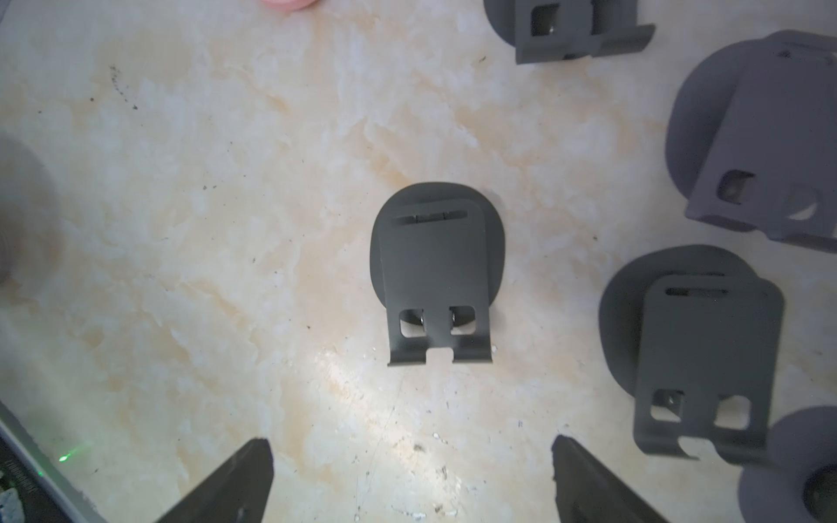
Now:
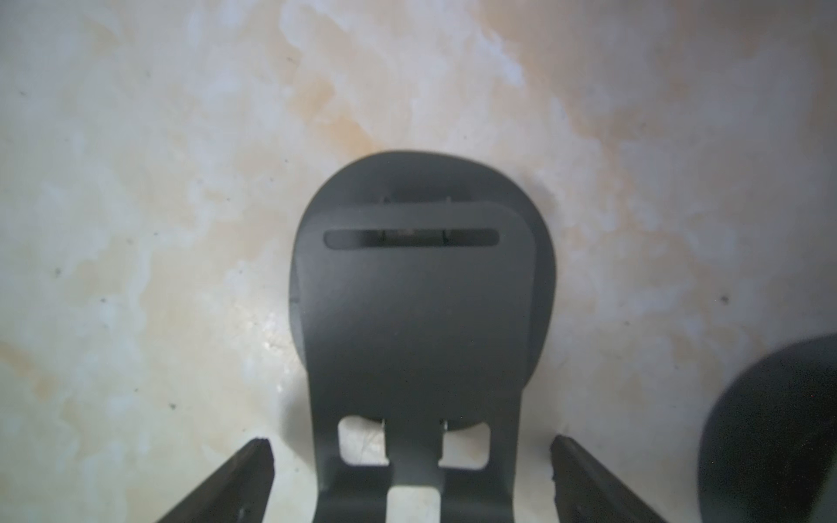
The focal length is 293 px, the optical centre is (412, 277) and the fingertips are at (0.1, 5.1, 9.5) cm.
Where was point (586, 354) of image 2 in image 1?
[526, 275]
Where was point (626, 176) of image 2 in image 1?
[534, 182]
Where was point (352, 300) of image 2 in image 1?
[404, 250]
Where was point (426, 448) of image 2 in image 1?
[444, 323]
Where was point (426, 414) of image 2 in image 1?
[442, 303]
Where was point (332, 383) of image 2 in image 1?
[395, 291]
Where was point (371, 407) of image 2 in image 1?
[414, 302]
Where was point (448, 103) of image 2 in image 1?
[443, 158]
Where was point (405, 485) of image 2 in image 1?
[435, 347]
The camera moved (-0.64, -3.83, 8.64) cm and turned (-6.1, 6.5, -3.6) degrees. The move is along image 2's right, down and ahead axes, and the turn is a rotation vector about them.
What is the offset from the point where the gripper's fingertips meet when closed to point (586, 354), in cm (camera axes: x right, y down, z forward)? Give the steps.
Same point in image 1: (526, 275)
Lens distortion: small
Corrected for the turn = (526, 275) rotated by (6.1, -6.5, 3.6) degrees = (491, 250)
Parallax in y = 250 - 354 = -104 px
Pixels from centre = 250 - 277 = -27 px
Depth = (focal length × move down - pixels from centre × move ahead) / parallax = (293 × (-3.83) - (-27) × 8.64) / (-104) = (-1122.19 - (-233.28)) / (-104) = -888.91 / (-104) = 8.5 cm
Right of the camera = (x - centre x) × depth / focal length = (586 - 412) × 8.5 / 293 = 5.0 cm
Down from the camera = (y - centre y) × depth / focal length = (354 - 277) × 8.5 / 293 = 2.2 cm
Offset = (right, down, depth) - fingertips = (5.0, 2.2, 8.5) - (0.1, 5.1, 9.5) = (4.9, -2.9, -1.0) cm
Is that point where the fingertips would close? no
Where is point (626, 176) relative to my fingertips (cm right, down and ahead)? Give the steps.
Same point in image 1: (534, 182)
Lens distortion: small
Corrected for the turn = (534, 182) rotated by (6.1, -6.5, 3.6) degrees = (507, 158)
Parallax in x = 507 - 626 = -119 px
Pixels from centre = 507 - 412 = 95 px
Depth = (focal length × move right - pixels from centre × move ahead) / parallax = (293 × (-0.64) - 95 × 8.64) / (-119) = (-187.52 - 820.8) / (-119) = -1008.32 / (-119) = 8.5 cm
Right of the camera = (x - centre x) × depth / focal length = (626 - 412) × 8.5 / 293 = 6.2 cm
Down from the camera = (y - centre y) × depth / focal length = (176 - 277) × 8.5 / 293 = -2.9 cm
Offset = (right, down, depth) - fingertips = (6.2, -2.9, 8.5) - (0.1, 5.1, 9.5) = (6.1, -8.0, -1.0) cm
Is that point where the fingertips would close? no
